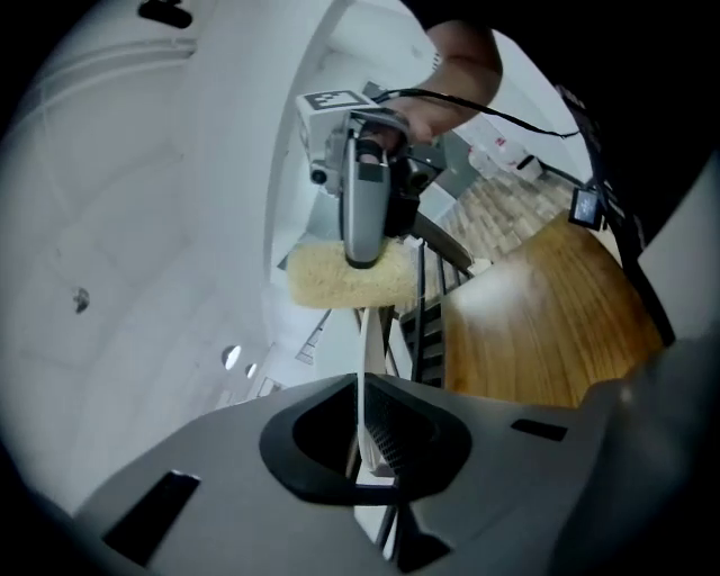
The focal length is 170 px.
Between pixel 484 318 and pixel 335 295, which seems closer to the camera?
pixel 335 295

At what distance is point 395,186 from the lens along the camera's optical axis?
6.44 inches

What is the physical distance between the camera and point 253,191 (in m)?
1.50

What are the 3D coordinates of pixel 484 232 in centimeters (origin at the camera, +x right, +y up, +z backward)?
(136.3, 61.8, -158.2)

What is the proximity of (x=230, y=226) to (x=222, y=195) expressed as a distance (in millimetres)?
446

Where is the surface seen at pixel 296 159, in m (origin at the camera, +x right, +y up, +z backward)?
(-1.253, 2.549, -2.766)

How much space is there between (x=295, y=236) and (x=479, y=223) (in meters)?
3.79

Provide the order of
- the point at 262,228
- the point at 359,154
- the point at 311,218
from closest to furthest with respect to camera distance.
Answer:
1. the point at 359,154
2. the point at 262,228
3. the point at 311,218

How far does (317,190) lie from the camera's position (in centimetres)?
334.6

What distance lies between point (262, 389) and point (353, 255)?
6361mm

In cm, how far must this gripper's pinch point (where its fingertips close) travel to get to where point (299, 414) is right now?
6.2

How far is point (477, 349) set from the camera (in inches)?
19.16

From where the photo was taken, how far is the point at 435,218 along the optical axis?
2727 mm

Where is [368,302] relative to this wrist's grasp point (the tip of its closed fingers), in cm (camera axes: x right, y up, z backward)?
(-0.2, 4.3, -1.5)

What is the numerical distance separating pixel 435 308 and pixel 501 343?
163.2 centimetres

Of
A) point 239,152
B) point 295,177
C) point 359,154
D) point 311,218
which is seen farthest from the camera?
point 311,218

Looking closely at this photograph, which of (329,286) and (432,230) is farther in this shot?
(432,230)

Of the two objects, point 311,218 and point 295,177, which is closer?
point 295,177

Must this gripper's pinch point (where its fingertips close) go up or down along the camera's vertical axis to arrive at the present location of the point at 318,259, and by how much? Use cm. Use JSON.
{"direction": "up", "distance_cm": 7.5}

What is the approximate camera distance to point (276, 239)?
11.919ft

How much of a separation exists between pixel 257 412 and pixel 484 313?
67.9 cm

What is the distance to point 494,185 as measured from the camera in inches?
63.98

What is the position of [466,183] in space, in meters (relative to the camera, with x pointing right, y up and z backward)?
(1.649, 1.629, -2.154)

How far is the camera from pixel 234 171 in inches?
52.25

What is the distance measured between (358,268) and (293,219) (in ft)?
14.09

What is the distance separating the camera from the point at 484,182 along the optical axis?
1.84 m

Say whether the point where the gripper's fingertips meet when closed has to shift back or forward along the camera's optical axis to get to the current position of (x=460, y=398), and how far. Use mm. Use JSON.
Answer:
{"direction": "back", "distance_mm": 50}
